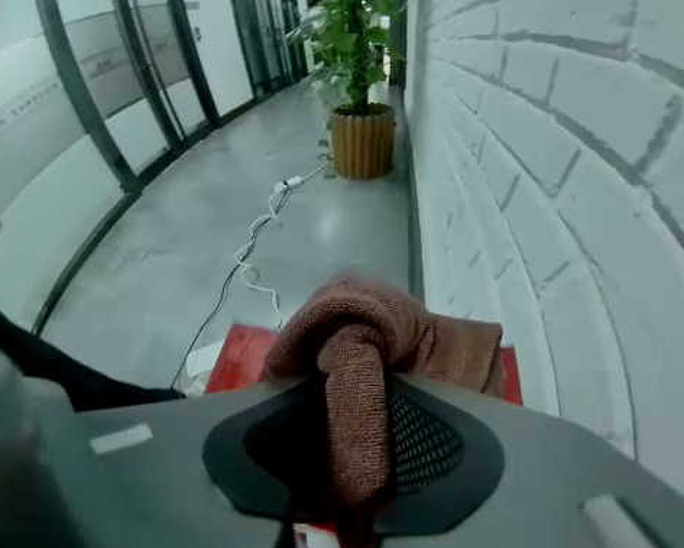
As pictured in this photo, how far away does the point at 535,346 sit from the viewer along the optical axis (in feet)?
0.452

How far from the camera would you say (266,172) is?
144.6 centimetres

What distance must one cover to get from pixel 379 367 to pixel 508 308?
0.184 metres

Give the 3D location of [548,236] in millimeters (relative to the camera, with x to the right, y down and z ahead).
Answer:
(167, -31, 133)

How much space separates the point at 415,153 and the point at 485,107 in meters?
0.831

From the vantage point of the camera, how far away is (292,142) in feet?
5.709

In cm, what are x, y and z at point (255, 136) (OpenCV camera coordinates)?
(-92.1, -141.7, 200.3)

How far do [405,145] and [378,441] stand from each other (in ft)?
5.753

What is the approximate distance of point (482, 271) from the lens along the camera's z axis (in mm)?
261

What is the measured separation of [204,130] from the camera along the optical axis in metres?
2.362

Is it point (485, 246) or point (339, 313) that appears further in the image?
point (485, 246)

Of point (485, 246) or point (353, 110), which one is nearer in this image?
point (485, 246)

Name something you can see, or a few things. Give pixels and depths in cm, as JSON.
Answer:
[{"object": "brown cloth", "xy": [383, 327], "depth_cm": 9.6}]

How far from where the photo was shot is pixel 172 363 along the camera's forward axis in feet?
2.306

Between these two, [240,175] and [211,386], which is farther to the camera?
[240,175]

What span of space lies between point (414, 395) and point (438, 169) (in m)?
0.604

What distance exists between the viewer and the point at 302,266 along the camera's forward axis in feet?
2.955

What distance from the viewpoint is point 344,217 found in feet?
3.438
